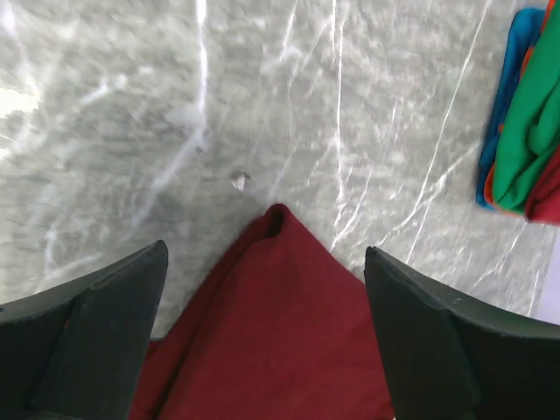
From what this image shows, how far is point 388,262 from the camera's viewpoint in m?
0.120

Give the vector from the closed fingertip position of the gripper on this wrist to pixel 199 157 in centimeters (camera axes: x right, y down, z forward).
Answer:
(-4.3, -5.1, 6.3)

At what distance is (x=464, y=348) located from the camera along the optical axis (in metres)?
0.069

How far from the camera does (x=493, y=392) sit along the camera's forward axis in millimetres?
61

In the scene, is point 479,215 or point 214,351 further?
point 479,215

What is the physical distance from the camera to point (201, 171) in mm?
215

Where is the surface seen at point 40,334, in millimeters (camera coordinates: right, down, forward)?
(-50, 26, 71)

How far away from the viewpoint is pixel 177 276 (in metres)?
0.221

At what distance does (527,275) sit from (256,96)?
1.767 ft

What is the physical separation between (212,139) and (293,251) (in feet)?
0.314

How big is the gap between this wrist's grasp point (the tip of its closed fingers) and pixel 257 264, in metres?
0.087

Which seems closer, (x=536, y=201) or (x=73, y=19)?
(x=73, y=19)

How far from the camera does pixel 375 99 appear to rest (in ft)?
0.926

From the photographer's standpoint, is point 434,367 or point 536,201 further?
point 536,201

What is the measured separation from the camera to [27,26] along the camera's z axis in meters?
0.156

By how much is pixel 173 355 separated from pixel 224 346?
0.033 metres

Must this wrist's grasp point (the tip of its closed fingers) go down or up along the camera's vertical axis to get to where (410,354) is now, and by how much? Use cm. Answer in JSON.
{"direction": "down", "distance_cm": 2.3}

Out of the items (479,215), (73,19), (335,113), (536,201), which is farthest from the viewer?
(479,215)

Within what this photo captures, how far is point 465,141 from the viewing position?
36.4 centimetres

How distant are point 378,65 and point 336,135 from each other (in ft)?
0.228

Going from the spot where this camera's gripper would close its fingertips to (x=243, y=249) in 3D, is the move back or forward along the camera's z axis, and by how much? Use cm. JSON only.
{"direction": "forward", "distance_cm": 8.7}

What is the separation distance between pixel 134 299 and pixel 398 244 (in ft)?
0.915

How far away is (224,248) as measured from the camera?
0.235 metres

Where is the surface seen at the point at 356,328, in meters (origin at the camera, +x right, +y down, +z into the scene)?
(0.067, 0.100, 0.294)

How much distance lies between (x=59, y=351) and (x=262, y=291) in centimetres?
16.9

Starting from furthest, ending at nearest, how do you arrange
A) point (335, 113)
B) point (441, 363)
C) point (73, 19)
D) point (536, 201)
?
point (536, 201) > point (335, 113) > point (73, 19) > point (441, 363)

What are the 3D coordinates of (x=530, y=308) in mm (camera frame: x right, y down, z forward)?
(426, 163, 572)
